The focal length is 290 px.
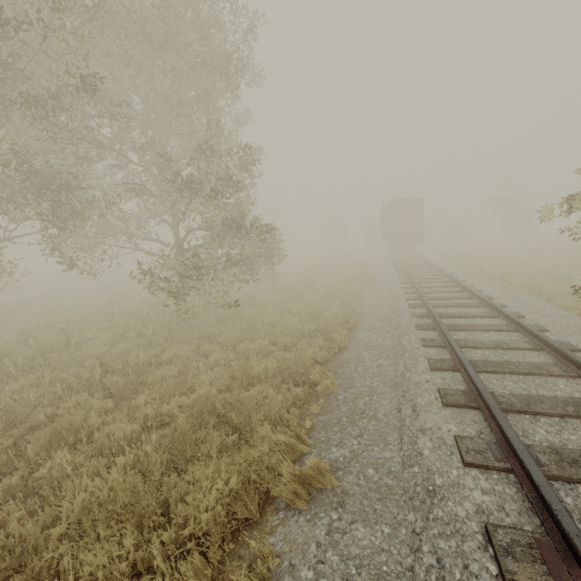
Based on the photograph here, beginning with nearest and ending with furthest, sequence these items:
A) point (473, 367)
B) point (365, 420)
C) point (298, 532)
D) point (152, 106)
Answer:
1. point (298, 532)
2. point (365, 420)
3. point (473, 367)
4. point (152, 106)

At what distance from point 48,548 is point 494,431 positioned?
4.75 metres

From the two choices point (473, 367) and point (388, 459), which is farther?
point (473, 367)

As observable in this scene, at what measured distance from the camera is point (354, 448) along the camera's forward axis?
341 cm

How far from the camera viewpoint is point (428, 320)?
24.4 feet

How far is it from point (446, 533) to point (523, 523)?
0.61 meters

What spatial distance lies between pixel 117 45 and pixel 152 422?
36.8 feet

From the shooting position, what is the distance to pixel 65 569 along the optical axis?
106 inches

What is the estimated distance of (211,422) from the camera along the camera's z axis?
4152mm

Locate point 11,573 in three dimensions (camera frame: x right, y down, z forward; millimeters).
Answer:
(-2635, 2669, 2742)

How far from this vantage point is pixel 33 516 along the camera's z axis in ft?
11.6

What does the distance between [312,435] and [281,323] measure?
5281 mm

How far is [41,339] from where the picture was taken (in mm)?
9133

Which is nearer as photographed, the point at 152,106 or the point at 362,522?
the point at 362,522

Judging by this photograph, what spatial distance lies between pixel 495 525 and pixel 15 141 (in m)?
10.1

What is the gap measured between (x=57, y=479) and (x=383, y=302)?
30.4ft

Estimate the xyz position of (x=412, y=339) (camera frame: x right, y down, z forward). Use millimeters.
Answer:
(2609, 1057, 6207)

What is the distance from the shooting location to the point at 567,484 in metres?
2.58

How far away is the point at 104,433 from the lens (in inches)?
178

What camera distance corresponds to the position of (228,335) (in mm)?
7996

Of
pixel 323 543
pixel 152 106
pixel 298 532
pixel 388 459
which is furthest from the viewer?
pixel 152 106

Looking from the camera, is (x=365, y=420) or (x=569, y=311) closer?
(x=365, y=420)

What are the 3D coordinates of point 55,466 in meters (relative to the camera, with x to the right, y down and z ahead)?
(-3.05, 2.28, 3.77)
